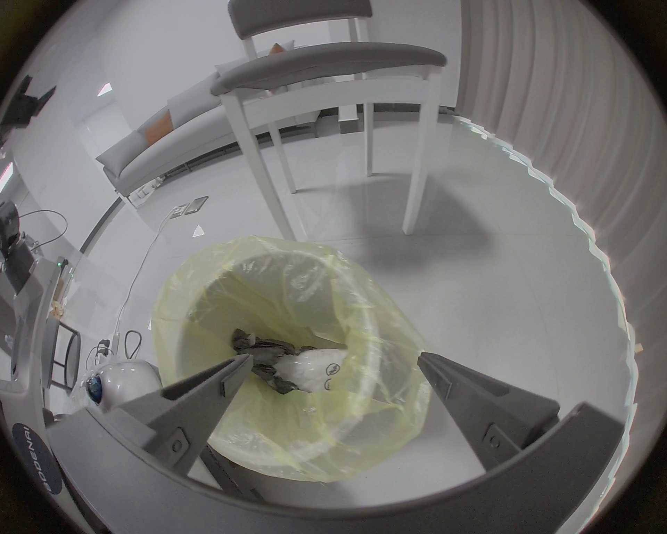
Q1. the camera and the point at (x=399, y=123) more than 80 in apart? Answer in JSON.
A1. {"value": false}

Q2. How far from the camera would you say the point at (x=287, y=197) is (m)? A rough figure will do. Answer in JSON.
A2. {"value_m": 0.71}

